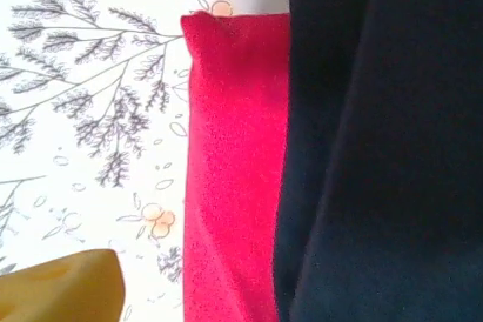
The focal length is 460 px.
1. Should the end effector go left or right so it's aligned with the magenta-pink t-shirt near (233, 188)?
left
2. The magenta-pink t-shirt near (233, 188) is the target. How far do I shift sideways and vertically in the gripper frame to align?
0.024 meters left / 0.024 meters down
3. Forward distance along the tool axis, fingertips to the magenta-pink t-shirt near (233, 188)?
0.059 meters
